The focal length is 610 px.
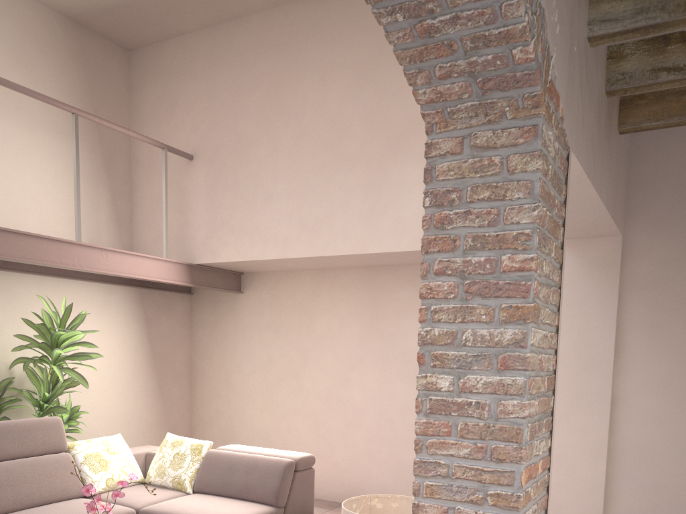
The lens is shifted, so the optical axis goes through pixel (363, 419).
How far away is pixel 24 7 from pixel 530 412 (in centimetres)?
548

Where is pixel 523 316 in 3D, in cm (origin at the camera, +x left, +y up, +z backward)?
(-51, 33, -195)

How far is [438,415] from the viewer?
2.13 metres

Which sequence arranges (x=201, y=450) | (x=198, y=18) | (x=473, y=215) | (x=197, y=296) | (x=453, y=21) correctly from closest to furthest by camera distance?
1. (x=453, y=21)
2. (x=473, y=215)
3. (x=201, y=450)
4. (x=198, y=18)
5. (x=197, y=296)

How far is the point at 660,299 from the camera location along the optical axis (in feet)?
12.6

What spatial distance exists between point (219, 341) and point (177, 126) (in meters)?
2.07

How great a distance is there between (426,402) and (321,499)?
4.01 metres

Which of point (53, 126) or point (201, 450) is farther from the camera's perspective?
point (53, 126)

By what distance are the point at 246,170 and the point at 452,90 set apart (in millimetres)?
3775

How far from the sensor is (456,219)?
6.65 feet

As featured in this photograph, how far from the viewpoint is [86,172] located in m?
5.50

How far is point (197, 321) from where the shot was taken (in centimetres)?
658

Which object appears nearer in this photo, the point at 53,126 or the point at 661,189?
the point at 661,189

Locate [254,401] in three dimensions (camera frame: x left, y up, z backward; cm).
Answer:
(113, 18, -630)

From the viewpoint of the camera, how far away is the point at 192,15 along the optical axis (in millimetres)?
5143

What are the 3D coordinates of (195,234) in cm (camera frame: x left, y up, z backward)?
(155, 170, -560)

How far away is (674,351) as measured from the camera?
3817mm

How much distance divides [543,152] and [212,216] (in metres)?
4.18

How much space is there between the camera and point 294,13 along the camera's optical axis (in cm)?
490

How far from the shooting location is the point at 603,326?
393 centimetres

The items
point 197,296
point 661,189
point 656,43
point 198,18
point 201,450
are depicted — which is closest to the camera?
point 656,43

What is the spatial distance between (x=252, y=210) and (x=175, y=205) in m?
0.92

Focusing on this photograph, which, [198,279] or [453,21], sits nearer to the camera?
[453,21]
